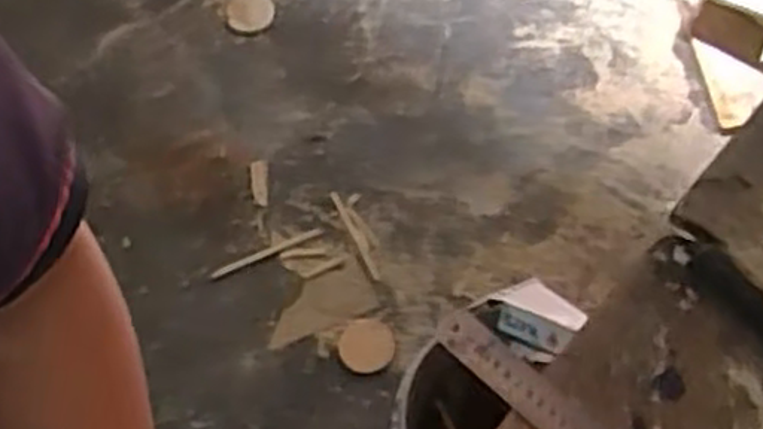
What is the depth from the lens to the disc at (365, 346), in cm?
154.6
